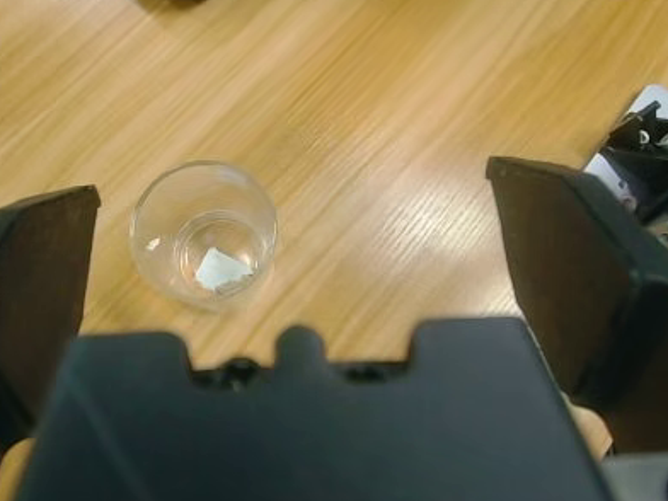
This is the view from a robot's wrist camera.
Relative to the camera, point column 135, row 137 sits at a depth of 0.335 m.
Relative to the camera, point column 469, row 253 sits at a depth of 0.344 m.
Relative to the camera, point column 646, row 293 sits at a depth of 0.078 m.
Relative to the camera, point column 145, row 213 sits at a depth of 0.323 m.
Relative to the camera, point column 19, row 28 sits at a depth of 0.340 m.
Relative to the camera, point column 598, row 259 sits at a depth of 0.085 m.
